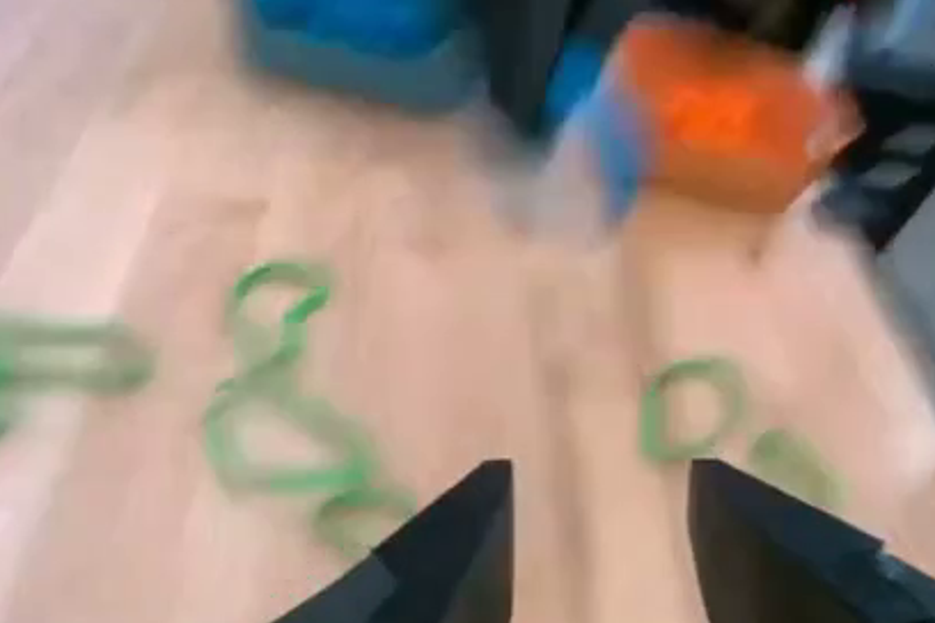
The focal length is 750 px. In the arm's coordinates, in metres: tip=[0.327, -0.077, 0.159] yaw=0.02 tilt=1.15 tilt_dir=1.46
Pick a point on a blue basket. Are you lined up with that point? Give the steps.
Blue basket: at (427, 81)
Where the gripper would land, going straight down: below the image
Offset right in the image ≈ -0.043 m
Offset up in the image ≈ 0.377 m
Image right, in the arm's axes = (cos(yaw), sin(yaw)) = (cos(0.02), sin(0.02)) = (1.000, 0.020)
Image up, in the arm's axes = (-sin(yaw), cos(yaw)) = (-0.020, 1.000)
Move = offset right × image right + offset up × image up = -0.043 × (1.000, 0.020) + 0.377 × (-0.020, 1.000) = (-0.051, 0.376) m
New position = tip + move = (0.327, -0.077) + (-0.051, 0.376) = (0.276, 0.299) m
Length of the move = √((-0.051)² + 0.376²) = 0.379 m
Lined up (within 0.02 m)? 0.379 ≥ 0.02, so no
